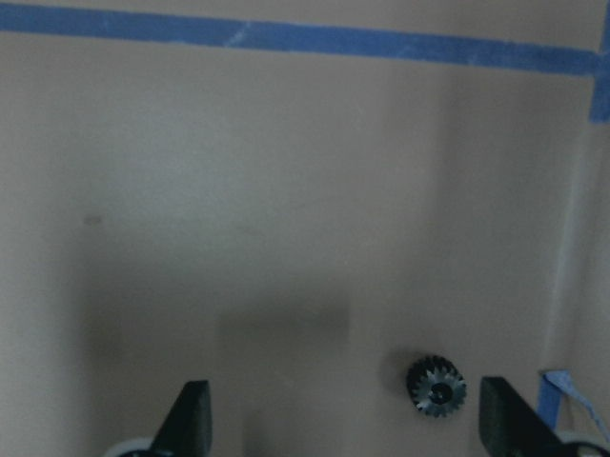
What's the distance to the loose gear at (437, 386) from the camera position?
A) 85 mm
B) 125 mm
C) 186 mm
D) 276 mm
C
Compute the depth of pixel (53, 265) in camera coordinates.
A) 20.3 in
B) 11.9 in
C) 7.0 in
C
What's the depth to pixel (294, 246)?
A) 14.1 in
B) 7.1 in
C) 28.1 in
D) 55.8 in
B
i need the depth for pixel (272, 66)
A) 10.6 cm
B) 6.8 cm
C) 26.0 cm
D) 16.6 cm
D
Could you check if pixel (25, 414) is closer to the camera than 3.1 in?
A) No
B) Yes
A
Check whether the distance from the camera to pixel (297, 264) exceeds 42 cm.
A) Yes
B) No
B
